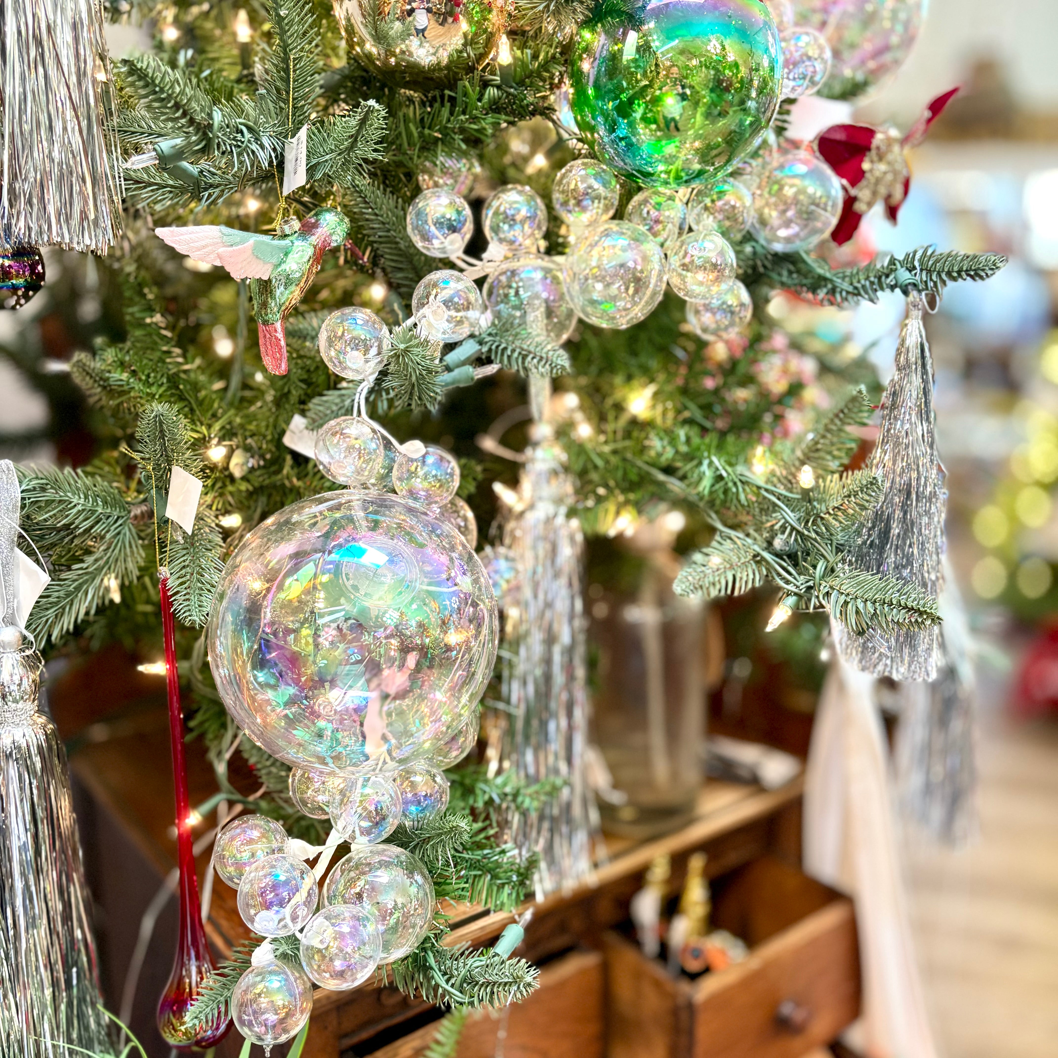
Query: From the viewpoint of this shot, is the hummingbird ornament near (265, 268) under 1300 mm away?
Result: Yes.
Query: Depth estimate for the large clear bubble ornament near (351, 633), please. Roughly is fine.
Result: 530 mm.
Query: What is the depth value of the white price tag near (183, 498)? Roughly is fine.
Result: 572 mm.
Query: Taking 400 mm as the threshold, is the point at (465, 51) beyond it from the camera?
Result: Yes.
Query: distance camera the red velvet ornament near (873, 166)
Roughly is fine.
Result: 676 mm.
